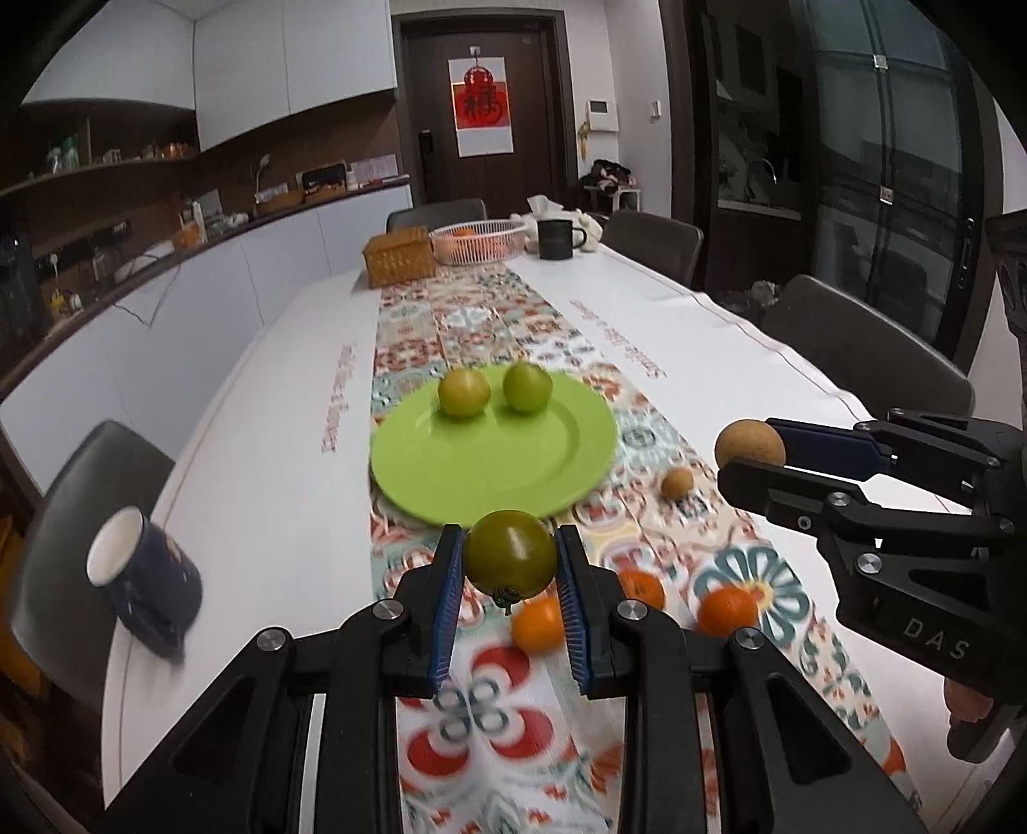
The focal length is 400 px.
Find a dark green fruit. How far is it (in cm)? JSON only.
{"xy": [511, 555], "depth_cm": 10.6}
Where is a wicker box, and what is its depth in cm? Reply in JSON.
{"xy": [398, 257], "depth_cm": 80.4}
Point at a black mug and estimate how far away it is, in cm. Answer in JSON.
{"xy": [556, 239], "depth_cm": 84.4}
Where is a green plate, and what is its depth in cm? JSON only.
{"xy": [495, 462], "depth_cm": 34.2}
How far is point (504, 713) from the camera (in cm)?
18.3
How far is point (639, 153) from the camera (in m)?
1.69
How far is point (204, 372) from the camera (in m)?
1.10
